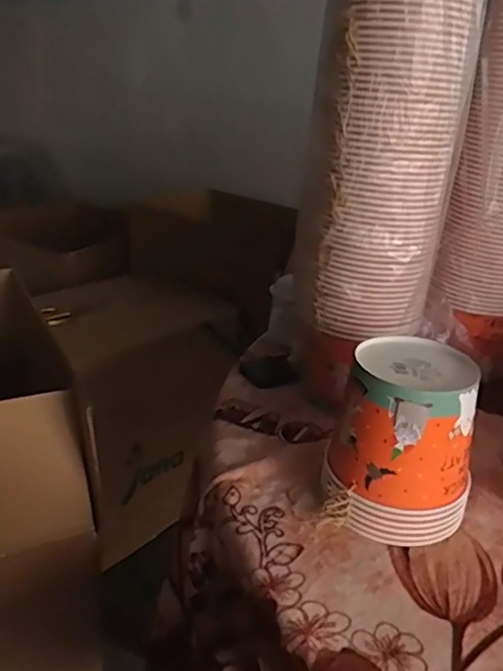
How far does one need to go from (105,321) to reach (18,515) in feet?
2.285

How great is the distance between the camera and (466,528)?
647mm

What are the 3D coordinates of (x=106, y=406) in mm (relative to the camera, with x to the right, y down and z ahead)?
(-348, 171, 1445)

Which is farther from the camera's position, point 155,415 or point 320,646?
point 155,415

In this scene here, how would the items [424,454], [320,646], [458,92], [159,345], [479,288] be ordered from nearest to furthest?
[320,646] → [424,454] → [458,92] → [479,288] → [159,345]

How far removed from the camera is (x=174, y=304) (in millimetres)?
1519

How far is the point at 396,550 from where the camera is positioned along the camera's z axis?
2.001 ft

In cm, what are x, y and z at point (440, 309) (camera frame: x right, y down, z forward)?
(27.9, -3.8, 86.4)

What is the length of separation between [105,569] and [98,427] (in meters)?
0.392

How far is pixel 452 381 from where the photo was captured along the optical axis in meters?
0.601

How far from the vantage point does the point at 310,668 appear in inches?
19.56

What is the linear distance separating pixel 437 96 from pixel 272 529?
510mm

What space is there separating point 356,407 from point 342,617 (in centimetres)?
19.7

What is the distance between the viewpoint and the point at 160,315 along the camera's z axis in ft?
4.855

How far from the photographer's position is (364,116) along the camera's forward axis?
672mm

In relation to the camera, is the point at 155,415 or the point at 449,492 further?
the point at 155,415

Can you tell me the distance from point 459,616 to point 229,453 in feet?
1.051

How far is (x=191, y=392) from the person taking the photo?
5.190ft

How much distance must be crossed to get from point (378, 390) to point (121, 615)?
0.942 m

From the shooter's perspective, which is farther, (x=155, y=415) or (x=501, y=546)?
(x=155, y=415)

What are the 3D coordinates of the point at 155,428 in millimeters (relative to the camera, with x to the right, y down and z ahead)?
(-247, 242, 1555)

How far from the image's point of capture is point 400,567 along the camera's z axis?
0.591 metres

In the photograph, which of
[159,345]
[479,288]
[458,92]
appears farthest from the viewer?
[159,345]
